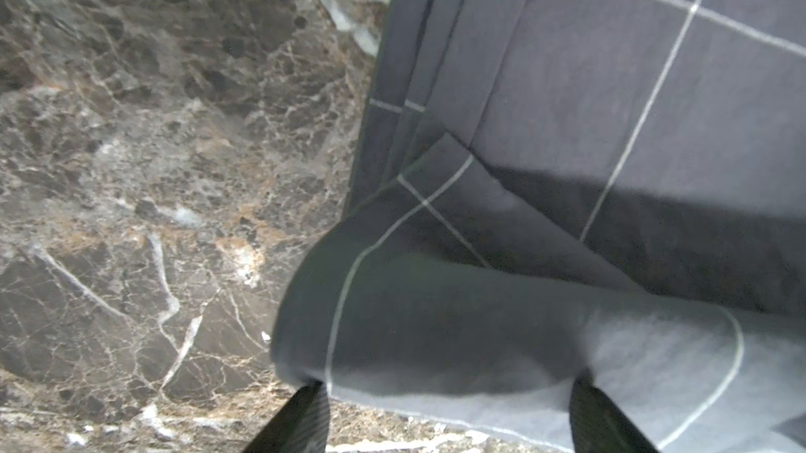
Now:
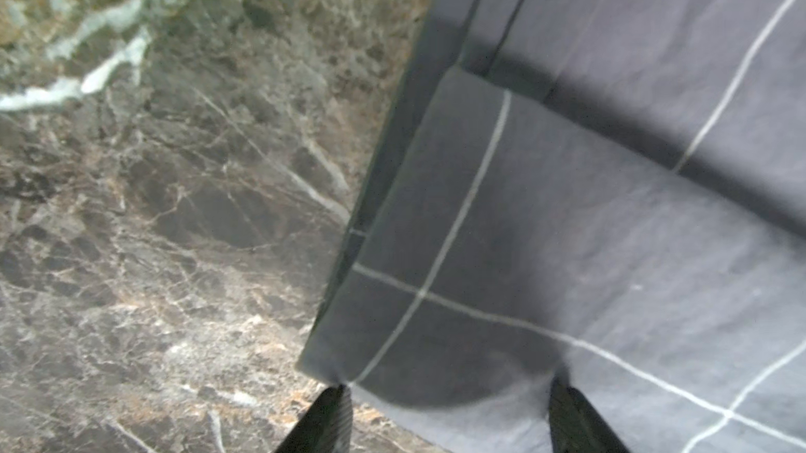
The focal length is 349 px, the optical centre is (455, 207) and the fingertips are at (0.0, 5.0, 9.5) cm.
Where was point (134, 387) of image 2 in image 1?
[63, 203]
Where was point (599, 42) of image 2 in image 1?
out of view
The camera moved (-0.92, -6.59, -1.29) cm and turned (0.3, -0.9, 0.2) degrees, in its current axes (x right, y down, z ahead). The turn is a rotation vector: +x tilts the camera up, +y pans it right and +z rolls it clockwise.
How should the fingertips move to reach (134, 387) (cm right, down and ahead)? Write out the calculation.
Same point in image 1: (63, 203)
Lens distortion: small
Without the rotation = (63, 203) rotated by (-0.3, 0.9, -0.2) degrees = (75, 206)
Shift in y = 206 - 387 = -181 px
Pixels from centre = 206 - 207 = -1 px
Depth = (focal length × move down - pixels from centre × move ahead) / shift = (349 × (-6.59) - (-1) × (-1.29)) / (-181) = (-2299.91 - 1.29) / (-181) = -2301.2 / (-181) = 12.7 cm
Right of the camera ≈ -11.7 cm
Down from the camera ≈ 6.2 cm
From the fingertips = (right, down, depth) - fingertips = (-11.7, 6.2, 12.7) - (0.0, 5.0, 9.5) = (-11.7, 1.2, 3.2) cm
Between the fingers? no
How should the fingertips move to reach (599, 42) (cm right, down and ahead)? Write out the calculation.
Same point in image 1: out of view, so can't triangulate
Depth ≈ 7.8 cm
Right of the camera ≈ 3.2 cm
Down from the camera ≈ -3.5 cm
From the fingertips = (right, down, depth) - fingertips = (3.2, -3.5, 7.8) - (0.0, 5.0, 9.5) = (3.2, -8.5, -1.7) cm
Between the fingers? no
